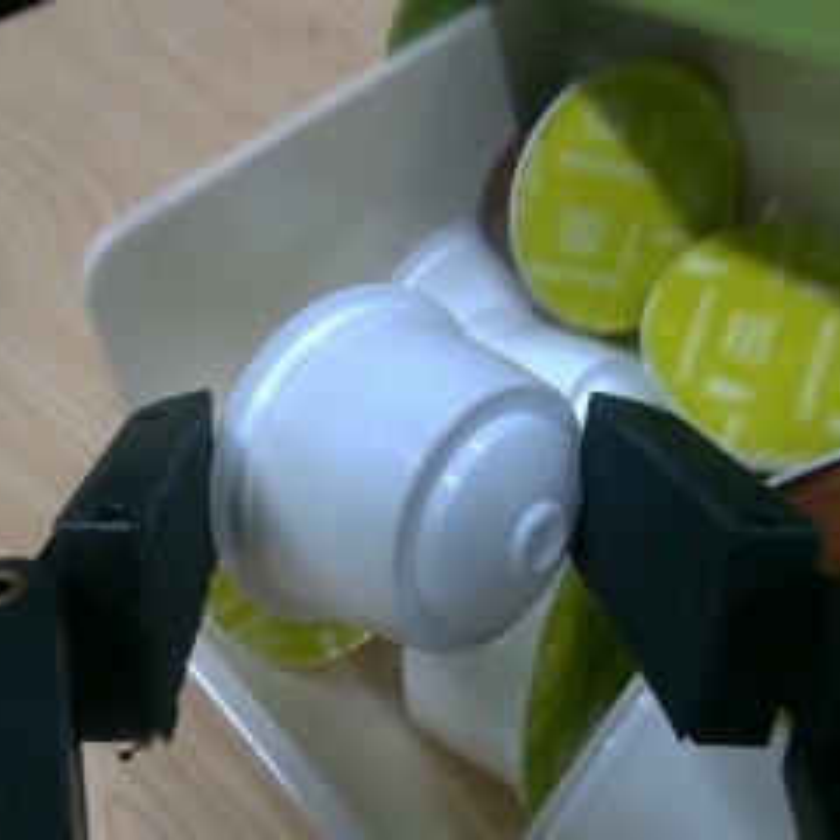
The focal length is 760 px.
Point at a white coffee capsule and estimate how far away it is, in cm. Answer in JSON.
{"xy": [393, 463], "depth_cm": 8.4}
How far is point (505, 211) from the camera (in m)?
0.166
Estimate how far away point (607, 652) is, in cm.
14.4
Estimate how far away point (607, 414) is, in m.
0.092
